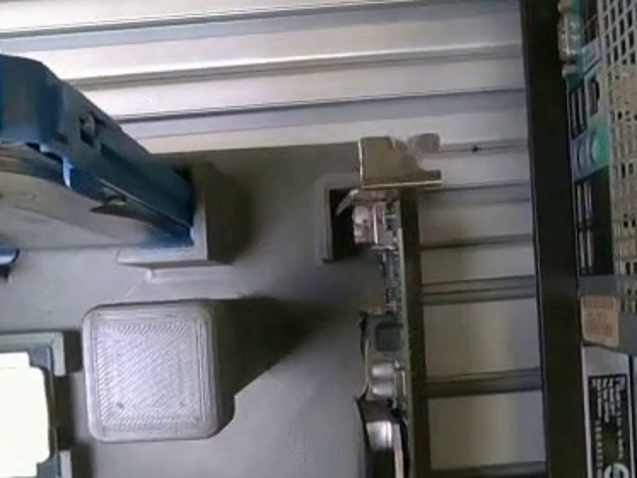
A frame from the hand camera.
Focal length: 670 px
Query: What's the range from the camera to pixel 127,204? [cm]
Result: ~20 cm
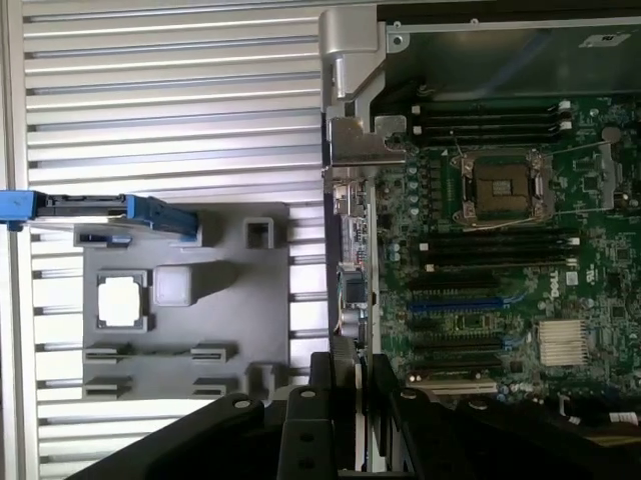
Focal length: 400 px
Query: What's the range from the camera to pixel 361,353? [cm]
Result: ~14 cm
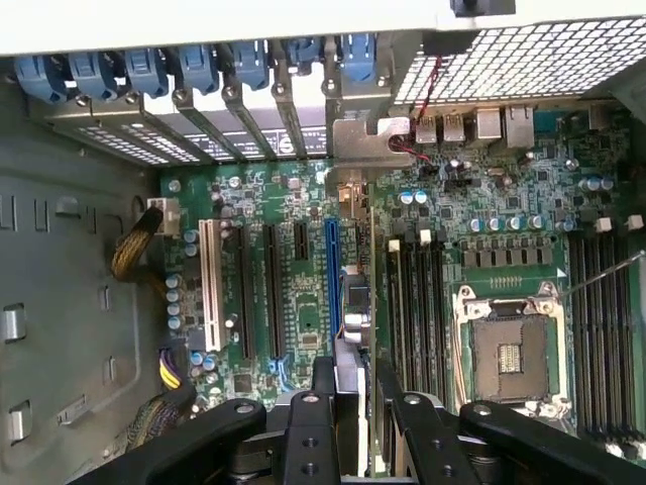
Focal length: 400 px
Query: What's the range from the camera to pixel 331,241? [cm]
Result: ~26 cm
